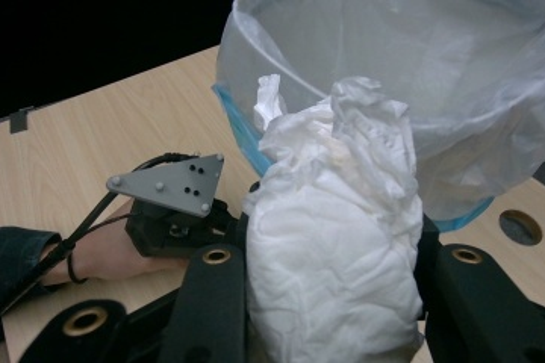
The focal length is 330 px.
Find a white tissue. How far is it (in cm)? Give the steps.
Position in the image: (333, 207)
Edges: (249, 222), (421, 218)
Size in the image = sqrt((421 - 249)**2 + (222 - 218)**2) = 172 px
Real size ~ 4.2 cm
Depth = focal length * real size / size in the image = 330 * 4.2 / 172 = 8.1 cm
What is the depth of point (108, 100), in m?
0.518
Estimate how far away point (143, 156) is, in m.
0.452
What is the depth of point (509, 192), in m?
0.423
